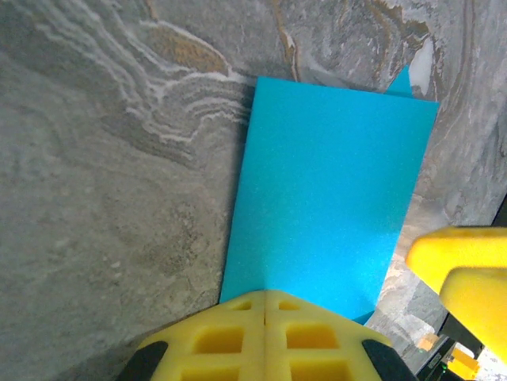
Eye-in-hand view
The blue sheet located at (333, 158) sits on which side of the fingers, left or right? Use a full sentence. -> With respect to the fingers, the blue sheet is located on the right.
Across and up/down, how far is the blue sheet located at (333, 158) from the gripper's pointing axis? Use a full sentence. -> Move the gripper 2.0 cm to the right and 4.2 cm up.
